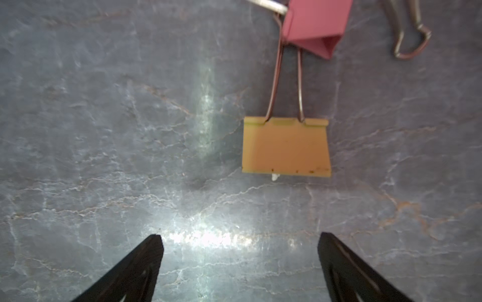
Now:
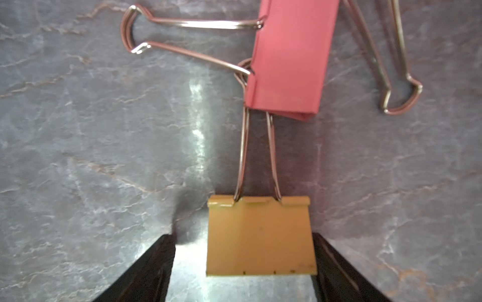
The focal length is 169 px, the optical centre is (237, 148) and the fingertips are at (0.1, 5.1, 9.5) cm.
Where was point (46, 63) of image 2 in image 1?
out of view
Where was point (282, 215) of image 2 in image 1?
[304, 132]
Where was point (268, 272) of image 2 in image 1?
[292, 171]
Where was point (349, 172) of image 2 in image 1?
[361, 109]
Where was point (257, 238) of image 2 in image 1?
[283, 148]
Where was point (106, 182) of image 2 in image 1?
[157, 103]
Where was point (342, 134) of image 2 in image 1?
[358, 75]
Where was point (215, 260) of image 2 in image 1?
[248, 160]
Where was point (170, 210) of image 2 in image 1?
[208, 132]
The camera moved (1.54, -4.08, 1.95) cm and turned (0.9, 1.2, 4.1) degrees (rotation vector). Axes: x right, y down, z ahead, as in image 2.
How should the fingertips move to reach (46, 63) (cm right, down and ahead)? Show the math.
Same point in image 1: out of view, so can't triangulate
Depth by eye ≈ 8.8 cm
Right of the camera ≈ -10.0 cm
Down from the camera ≈ -4.1 cm
Offset = (right, down, depth) - fingertips = (-10.0, -4.1, 8.8) - (0.1, 5.1, 9.5) = (-10.1, -9.2, -0.7) cm
Is that point where the fingertips would close? no
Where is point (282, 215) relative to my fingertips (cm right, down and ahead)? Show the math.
Same point in image 1: (304, 132)
Lens distortion: small, but non-square pixels can throw off triangulation
Depth by eye ≈ 8.4 cm
Right of the camera ≈ 2.2 cm
Down from the camera ≈ 3.1 cm
Offset = (right, down, depth) - fingertips = (2.2, 3.1, 8.4) - (0.1, 5.1, 9.5) = (2.1, -2.0, -1.1) cm
Is that point where the fingertips would close? no
